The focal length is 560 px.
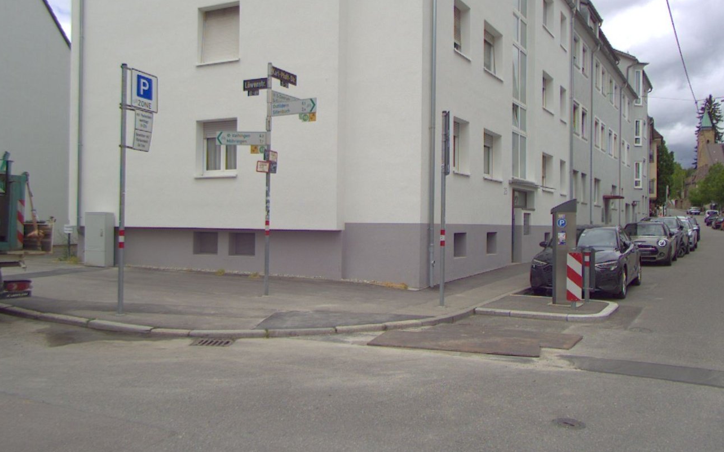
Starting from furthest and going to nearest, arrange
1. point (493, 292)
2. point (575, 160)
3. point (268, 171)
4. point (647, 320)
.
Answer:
point (575, 160) > point (268, 171) > point (493, 292) > point (647, 320)

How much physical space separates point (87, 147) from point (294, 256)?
6951 mm

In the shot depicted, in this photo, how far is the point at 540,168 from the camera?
21.0 metres

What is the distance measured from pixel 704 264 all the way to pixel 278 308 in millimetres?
14346

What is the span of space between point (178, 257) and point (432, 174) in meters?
6.88

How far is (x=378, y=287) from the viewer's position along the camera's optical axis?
37.4ft

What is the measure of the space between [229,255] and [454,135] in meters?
6.35

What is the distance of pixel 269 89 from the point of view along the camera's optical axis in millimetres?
10456

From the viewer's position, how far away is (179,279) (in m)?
11.7

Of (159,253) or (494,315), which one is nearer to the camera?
(494,315)

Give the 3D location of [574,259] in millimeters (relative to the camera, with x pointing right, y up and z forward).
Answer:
(3423, -521, 9222)

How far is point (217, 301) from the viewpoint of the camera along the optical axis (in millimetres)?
9260

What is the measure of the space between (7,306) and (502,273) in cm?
1057

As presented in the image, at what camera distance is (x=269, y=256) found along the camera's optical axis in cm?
1335

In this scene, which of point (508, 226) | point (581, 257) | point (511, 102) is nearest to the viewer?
point (581, 257)

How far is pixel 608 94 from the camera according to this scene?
107 ft

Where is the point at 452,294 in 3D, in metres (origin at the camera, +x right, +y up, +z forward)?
(1.68, -1.23, 10.56)

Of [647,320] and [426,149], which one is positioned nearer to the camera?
[647,320]

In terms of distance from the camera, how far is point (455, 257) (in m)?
13.6

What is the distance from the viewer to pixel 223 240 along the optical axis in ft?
45.3

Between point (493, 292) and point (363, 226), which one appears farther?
point (363, 226)

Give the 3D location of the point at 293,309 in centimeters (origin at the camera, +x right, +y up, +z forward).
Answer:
(-109, -127, 873)

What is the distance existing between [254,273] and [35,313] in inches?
215
